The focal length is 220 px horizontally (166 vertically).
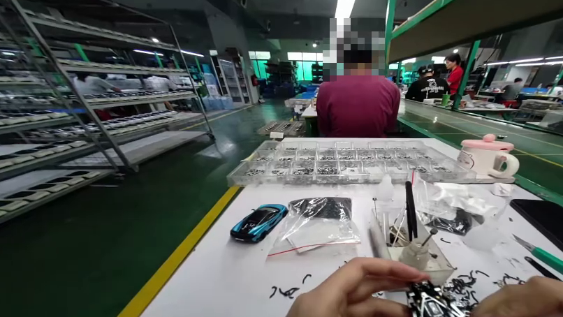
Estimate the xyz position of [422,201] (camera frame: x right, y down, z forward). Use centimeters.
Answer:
(21.2, 8.3, 29.1)

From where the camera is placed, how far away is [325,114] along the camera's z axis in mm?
1177

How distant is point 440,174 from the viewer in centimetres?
41.8

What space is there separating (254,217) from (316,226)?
0.299 feet

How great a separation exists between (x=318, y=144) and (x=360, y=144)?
0.432 ft

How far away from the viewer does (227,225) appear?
0.353m

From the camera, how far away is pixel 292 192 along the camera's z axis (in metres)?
0.438

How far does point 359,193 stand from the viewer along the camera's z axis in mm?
406

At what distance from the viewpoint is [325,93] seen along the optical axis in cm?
113.7

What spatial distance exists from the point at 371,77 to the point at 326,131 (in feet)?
1.318

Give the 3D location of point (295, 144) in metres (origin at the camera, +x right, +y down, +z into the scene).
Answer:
(0.048, -0.058, 0.729)

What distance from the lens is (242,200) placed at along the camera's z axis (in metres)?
0.432

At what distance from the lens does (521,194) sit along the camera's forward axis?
13.07 inches

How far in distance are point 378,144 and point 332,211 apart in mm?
439

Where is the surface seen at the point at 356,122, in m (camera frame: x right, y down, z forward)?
(0.361, -0.233, 1.071)

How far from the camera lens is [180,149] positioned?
135.25 inches

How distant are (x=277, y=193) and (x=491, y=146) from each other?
1.578 ft

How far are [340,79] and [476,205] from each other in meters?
1.044
